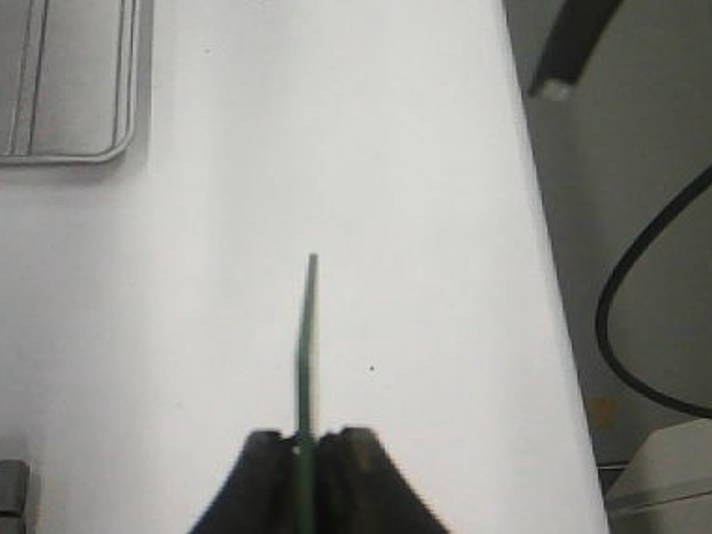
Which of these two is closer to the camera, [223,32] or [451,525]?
[451,525]

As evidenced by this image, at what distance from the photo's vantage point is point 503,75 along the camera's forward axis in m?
0.44

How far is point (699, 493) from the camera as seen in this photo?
0.78m

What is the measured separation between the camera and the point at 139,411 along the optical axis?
1.141 ft

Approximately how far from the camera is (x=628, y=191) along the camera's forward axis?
1257 millimetres

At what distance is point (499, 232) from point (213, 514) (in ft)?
1.04

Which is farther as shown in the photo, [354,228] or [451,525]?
[354,228]

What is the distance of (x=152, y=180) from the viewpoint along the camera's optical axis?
396 millimetres

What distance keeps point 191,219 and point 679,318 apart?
0.91 metres

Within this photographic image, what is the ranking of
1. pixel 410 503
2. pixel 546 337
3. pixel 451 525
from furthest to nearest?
pixel 546 337 > pixel 451 525 > pixel 410 503

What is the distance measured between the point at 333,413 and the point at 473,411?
0.180ft

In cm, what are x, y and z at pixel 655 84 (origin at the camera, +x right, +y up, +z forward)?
(42.6, 26.0, 134.7)

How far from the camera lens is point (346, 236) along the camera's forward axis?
392mm

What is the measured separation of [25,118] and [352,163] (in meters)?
0.15

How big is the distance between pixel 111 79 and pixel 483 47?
176mm

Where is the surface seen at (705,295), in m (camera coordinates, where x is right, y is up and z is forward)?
(0.433, -0.036, 1.169)

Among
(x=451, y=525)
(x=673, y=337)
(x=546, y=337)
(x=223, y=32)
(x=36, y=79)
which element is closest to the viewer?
(x=451, y=525)

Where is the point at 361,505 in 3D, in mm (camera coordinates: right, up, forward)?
(1, -25, 95)

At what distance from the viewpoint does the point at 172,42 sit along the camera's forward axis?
43.2 centimetres

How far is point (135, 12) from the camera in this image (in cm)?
43.6

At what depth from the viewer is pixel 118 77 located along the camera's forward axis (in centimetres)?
41.7

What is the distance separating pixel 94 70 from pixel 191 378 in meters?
0.16

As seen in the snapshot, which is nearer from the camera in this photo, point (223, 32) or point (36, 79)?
point (36, 79)
